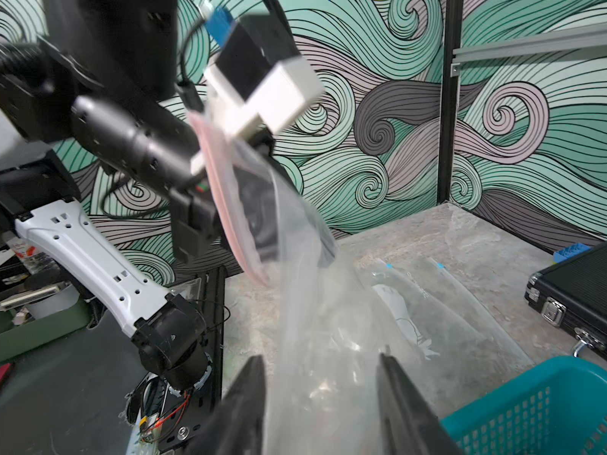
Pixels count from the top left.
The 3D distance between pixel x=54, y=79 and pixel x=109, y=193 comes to 49.7 centimeters.
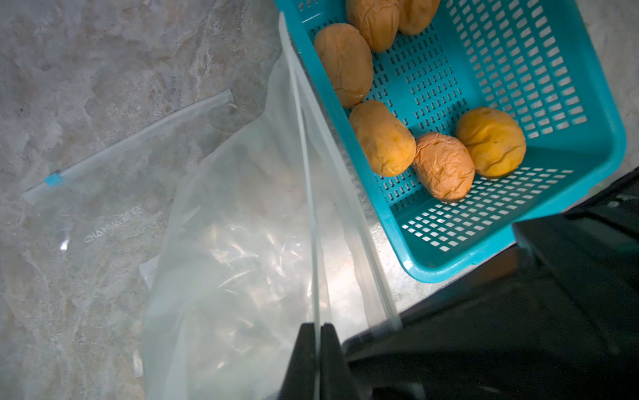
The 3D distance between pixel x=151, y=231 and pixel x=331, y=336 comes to 29.9 centimeters.
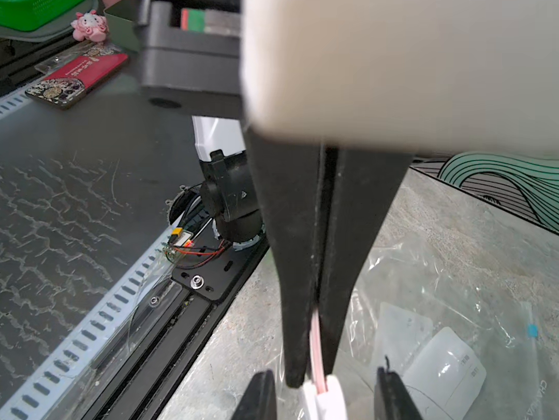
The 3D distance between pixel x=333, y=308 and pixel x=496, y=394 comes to 42.1 centimeters.
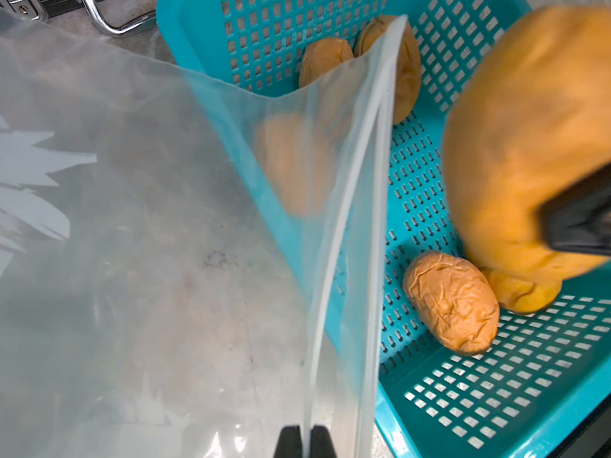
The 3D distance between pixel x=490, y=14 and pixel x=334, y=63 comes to 13.3 centimeters.
